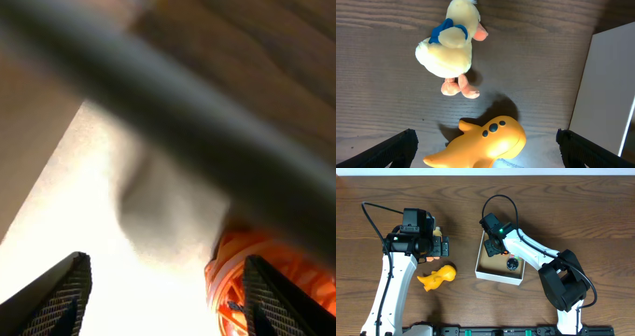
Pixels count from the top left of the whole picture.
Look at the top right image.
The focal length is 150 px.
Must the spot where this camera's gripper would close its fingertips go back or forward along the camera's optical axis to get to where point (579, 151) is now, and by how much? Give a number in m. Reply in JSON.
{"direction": "back", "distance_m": 0.020}

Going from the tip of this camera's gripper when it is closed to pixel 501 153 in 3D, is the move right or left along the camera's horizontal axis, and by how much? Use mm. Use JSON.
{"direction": "right", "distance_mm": 21}

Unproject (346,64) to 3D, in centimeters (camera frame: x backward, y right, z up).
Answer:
(-25.6, -23.8, 3.4)

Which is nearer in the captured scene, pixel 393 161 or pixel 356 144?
pixel 393 161

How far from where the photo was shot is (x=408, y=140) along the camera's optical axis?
0.288 feet

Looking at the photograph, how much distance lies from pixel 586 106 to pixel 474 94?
7.01 inches

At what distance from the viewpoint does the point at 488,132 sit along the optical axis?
217 mm

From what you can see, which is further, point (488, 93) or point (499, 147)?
point (488, 93)

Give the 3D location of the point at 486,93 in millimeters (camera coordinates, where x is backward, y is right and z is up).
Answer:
(-266, 0, -15)

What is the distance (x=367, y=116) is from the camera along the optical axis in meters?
0.266

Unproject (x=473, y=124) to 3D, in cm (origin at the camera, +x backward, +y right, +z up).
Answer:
(-25.5, -2.2, -6.8)

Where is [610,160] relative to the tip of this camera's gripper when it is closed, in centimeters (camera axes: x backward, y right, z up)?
(3.7, 4.9, 0.4)

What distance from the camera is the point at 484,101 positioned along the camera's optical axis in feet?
0.878

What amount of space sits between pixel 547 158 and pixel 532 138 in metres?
0.051

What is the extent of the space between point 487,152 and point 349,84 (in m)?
0.261

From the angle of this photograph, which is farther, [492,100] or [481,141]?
[492,100]

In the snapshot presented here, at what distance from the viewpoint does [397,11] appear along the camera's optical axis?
24.9 cm

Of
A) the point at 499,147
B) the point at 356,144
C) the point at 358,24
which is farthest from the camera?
the point at 356,144

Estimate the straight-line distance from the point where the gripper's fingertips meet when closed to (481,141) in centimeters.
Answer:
13.2

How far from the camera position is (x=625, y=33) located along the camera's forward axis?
18.8cm

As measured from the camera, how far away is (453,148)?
0.225m

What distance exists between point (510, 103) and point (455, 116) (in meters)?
0.101

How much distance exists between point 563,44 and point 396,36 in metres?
0.285

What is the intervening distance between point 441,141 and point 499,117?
0.122 meters

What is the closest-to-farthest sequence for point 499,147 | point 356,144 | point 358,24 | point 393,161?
point 393,161 < point 499,147 < point 358,24 < point 356,144

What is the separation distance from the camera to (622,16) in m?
0.259

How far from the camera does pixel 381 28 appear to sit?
0.251 metres
